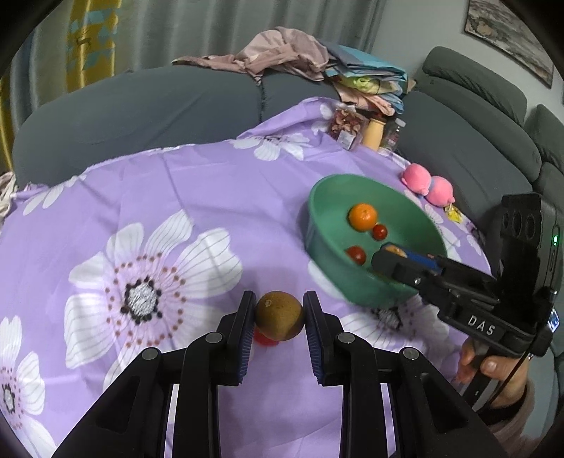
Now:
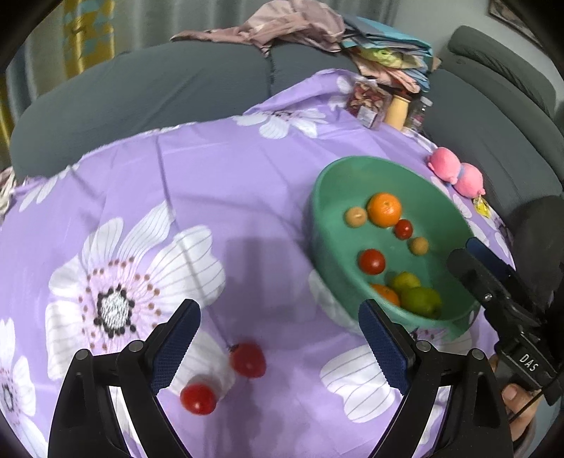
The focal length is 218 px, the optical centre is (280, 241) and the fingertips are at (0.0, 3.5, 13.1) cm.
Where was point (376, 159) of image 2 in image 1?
[355, 176]
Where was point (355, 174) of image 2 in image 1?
[339, 188]
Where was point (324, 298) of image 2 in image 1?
[321, 282]
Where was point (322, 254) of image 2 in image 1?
[319, 249]
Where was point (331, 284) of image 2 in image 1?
[327, 271]
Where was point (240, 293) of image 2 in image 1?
[254, 280]
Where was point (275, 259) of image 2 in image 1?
[280, 254]
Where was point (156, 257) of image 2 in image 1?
[182, 252]
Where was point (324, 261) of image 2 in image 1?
[321, 254]
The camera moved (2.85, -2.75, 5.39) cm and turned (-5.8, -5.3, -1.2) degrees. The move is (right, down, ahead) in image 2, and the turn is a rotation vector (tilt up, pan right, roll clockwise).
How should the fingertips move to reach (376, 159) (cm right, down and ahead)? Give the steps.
In image 1: (355, 176)
Lens distortion: too large to triangulate
Depth by eye ≈ 23.6 cm
Right of the camera ≈ 11.7 cm
Down from the camera ≈ -10.1 cm
Offset = (right, down, depth) − fingertips = (11.7, -10.1, 23.6) − (0.0, 3.5, 13.1) = (11.7, -13.6, 10.5) cm
If I closed now, would that point be between the fingertips? no
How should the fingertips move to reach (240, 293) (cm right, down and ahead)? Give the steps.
In image 1: (254, 280)
Lens distortion: small
With the camera's turn undone = (254, 280) rotated by (5.8, 5.3, 1.2) degrees = (274, 257)
Disparity in y = 257 − 293 = -36 px
Pixels from centre = 257 − 241 = 16 px
Depth = (focal length × move down − pixels from centre × move ahead) / disparity = (218 × (-2.75) − 16 × 5.39) / (-36) = (-599.5 − 86.24) / (-36) = -685.74 / (-36) = 19.0 cm
Right of the camera ≈ -3.7 cm
Down from the camera ≈ 4.7 cm
Offset = (right, down, depth) − fingertips = (-3.7, 4.7, 19.0) − (0.0, 3.5, 13.1) = (-3.7, 1.2, 5.9) cm
If I closed now, would that point be between the fingertips? no
